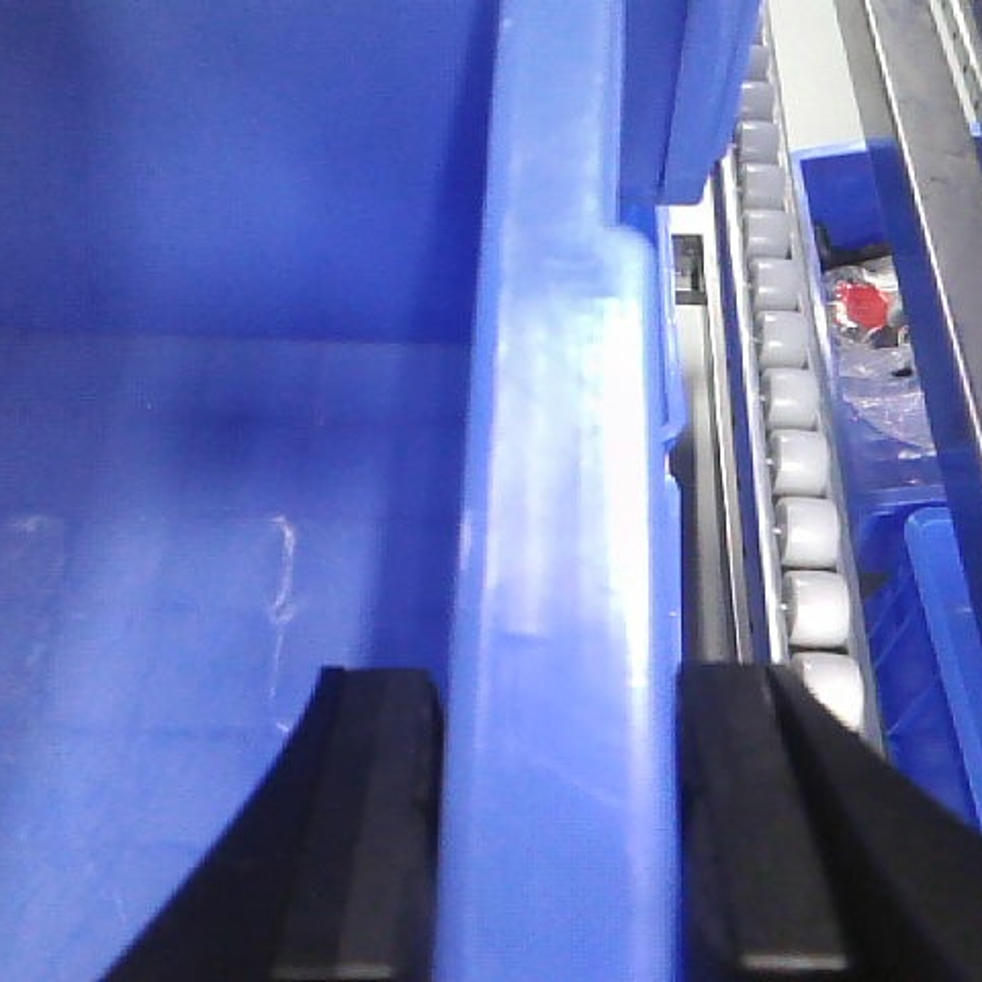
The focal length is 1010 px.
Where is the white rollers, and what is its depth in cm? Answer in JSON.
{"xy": [794, 471], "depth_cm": 45.2}
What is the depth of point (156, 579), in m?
0.284
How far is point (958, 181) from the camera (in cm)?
51.0
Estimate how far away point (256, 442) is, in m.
0.303
